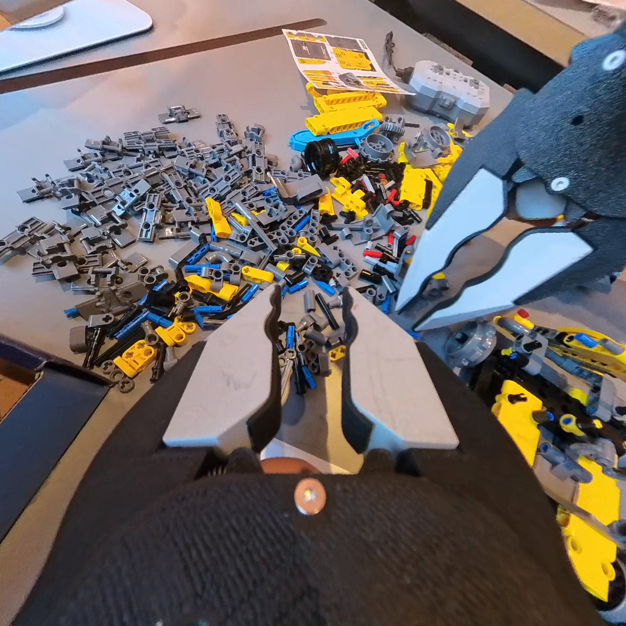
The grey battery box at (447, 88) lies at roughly 321 mm from the camera.
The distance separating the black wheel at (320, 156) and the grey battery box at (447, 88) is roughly 223 mm.
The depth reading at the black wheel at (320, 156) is 236 mm.
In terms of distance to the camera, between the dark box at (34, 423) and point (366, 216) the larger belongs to point (366, 216).
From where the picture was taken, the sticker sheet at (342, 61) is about 369 mm away.
